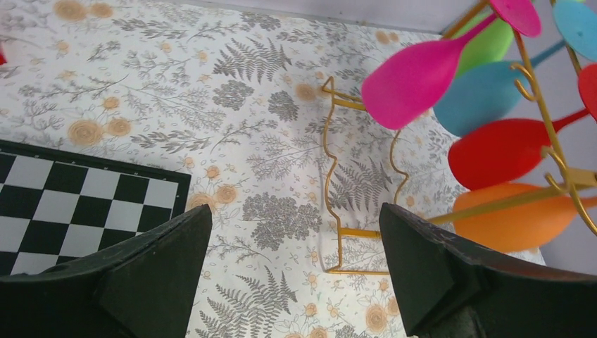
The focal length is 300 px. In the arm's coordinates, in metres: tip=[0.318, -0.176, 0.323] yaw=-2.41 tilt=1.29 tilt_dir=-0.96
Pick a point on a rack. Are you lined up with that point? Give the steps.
Rack: at (579, 179)
Spot straight below the gripper: (208, 265)
Gap right in the image: about 0.219 m
Gap up in the image: about 0.042 m
Image right, in the arm's axes = (cos(yaw), sin(yaw)) = (cos(-2.41), sin(-2.41)) = (-0.744, -0.668)
Image up, in the arm's axes = (-sin(yaw), cos(yaw)) = (0.668, -0.744)
Move = gap right * image right + gap up * image up = 0.219 * (-0.744, -0.668) + 0.042 * (0.668, -0.744) = (-0.135, -0.178) m
Goal = tip + move = (0.318, -0.176) + (-0.135, -0.178) = (0.183, -0.354) m
Length of the move = sqrt((-0.135)^2 + (-0.178)^2) = 0.223 m
Lined up (within 0.02 m)? 0.223 >= 0.02, so no
